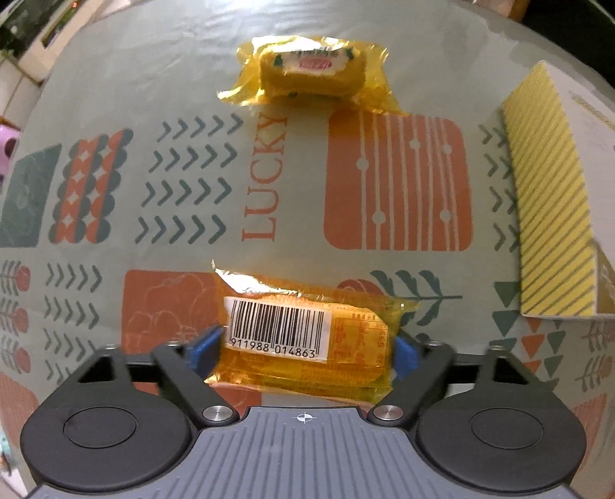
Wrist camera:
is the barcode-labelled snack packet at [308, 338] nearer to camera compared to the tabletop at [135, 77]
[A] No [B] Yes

[B] Yes

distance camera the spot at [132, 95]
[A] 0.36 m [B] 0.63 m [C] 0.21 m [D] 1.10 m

[C] 0.21 m

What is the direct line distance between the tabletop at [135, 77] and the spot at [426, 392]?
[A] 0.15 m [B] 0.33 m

[B] 0.33 m

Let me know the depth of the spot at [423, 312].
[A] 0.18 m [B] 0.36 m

[A] 0.18 m

